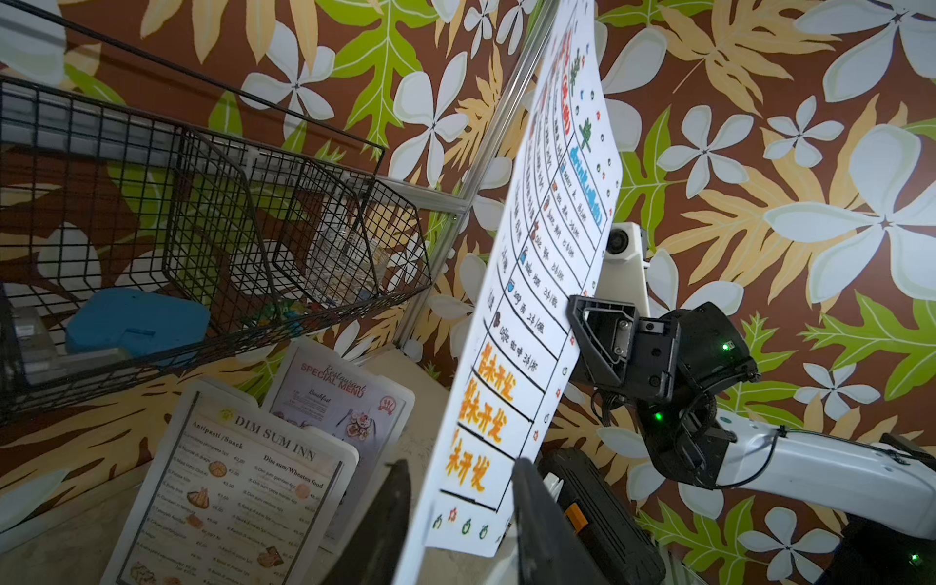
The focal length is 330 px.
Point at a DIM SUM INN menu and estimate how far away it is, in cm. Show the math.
Location: (245, 484)
Edges: (146, 476), (314, 554)
Apparent size = √((314 − 146)² + (554 − 476)²) = 185 px
Physical size ≈ 16.6 cm
Depth = focal length × physical size ÷ apparent size = 330 × 16.6 ÷ 185 = 29.6 cm
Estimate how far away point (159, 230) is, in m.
0.297
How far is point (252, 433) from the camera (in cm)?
30.0
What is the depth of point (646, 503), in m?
0.723
